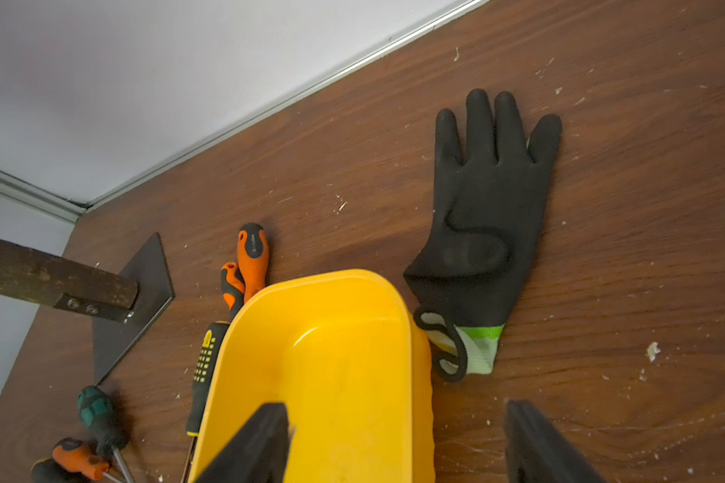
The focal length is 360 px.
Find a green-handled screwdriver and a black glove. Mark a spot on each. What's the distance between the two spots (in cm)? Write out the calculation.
Green-handled screwdriver: pixel (98, 414), depth ≈ 40.4 cm
Black glove: pixel (465, 276), depth ≈ 26.3 cm
Difference across the image ≈ 41.7 cm
Depth difference = 40.4 − 26.3 = 14.1 cm
Distance = √(difference across the image² + depth difference²) = √(41.7² + 14.1²) = 44.0 cm
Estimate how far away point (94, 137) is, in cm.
60.0
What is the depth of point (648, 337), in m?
0.212
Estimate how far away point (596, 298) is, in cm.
23.3
